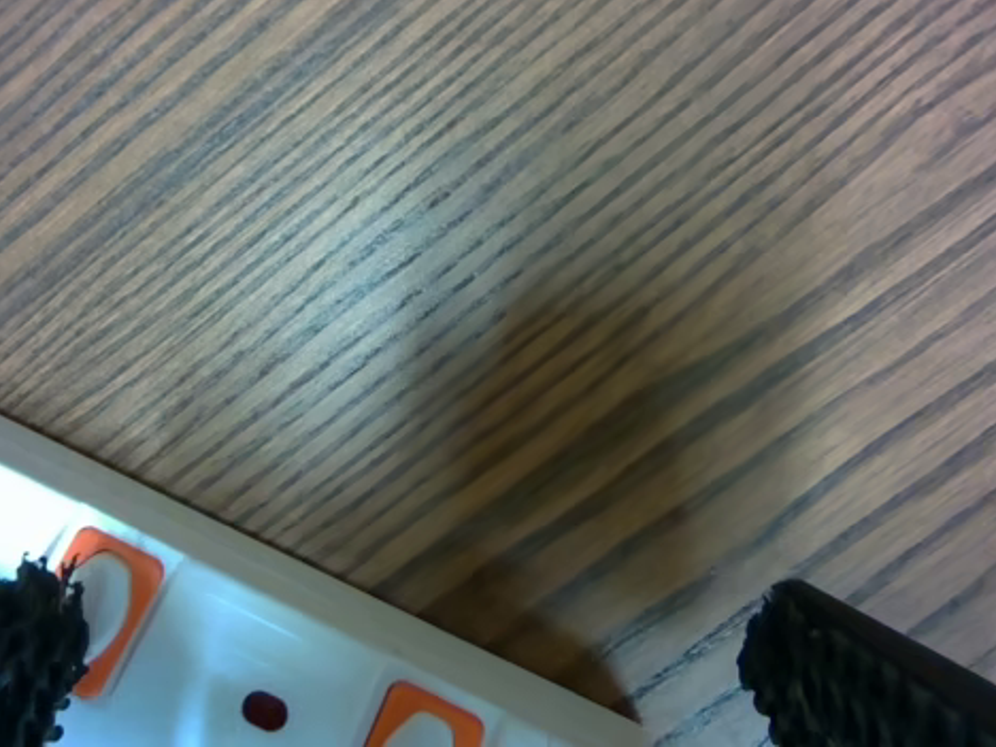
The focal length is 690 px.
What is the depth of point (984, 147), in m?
0.11
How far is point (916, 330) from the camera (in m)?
0.11
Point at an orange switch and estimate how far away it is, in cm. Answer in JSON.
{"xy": [407, 703], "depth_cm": 10.0}
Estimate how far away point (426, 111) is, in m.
0.12
